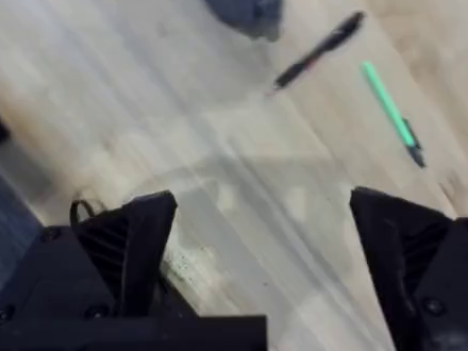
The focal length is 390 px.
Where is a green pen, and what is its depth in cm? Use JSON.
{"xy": [406, 135], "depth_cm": 46.5}
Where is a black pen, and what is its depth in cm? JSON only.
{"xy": [349, 26], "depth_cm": 44.3}
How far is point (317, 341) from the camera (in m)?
0.491
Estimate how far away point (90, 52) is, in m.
0.421
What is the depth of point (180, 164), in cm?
44.6
